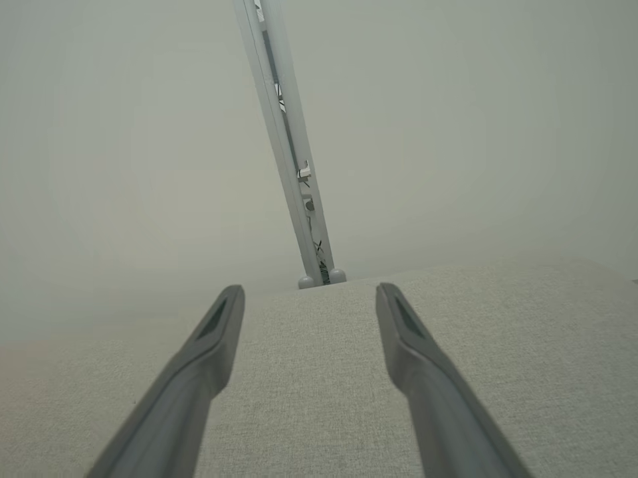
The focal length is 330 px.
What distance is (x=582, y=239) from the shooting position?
2.451 feet

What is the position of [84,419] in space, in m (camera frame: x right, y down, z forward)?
(-0.236, 0.181, 0.300)

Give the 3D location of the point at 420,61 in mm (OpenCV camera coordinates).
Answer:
(184, -324, 631)

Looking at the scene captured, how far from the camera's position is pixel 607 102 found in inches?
25.43

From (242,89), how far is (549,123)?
597 mm

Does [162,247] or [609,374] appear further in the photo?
[162,247]

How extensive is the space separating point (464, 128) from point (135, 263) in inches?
30.90

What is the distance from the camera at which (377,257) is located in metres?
0.780

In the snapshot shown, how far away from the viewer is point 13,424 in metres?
0.312

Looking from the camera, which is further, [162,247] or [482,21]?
[162,247]

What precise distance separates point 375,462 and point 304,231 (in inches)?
22.39

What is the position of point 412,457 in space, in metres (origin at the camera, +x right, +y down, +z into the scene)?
(0.064, 0.151, 0.214)

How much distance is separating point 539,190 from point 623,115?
19.6 cm

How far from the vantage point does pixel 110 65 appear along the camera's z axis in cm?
62.2

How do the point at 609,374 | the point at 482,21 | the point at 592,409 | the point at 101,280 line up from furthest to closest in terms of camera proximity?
the point at 101,280 → the point at 482,21 → the point at 609,374 → the point at 592,409

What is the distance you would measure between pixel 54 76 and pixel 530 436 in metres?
0.898

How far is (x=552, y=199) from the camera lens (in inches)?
28.20

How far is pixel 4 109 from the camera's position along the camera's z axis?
0.640 metres

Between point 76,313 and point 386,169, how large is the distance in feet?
2.804

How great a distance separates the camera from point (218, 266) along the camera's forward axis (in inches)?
30.51

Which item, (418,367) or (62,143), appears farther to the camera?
(62,143)

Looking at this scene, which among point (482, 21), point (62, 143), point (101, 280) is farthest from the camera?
point (101, 280)

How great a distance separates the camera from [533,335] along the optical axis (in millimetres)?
304
